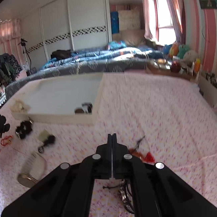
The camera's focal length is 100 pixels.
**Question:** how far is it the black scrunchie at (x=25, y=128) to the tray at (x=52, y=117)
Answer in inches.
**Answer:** roughly 4.0 inches

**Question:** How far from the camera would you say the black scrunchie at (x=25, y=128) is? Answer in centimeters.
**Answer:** roughly 21.4 centimeters

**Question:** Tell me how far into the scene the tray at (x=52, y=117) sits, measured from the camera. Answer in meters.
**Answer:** roughly 0.231 meters

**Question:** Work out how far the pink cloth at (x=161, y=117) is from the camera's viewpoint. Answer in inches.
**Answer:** roughly 9.3 inches

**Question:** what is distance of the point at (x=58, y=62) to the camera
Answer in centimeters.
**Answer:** roughly 158.4 centimeters

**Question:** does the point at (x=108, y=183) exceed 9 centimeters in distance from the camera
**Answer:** yes

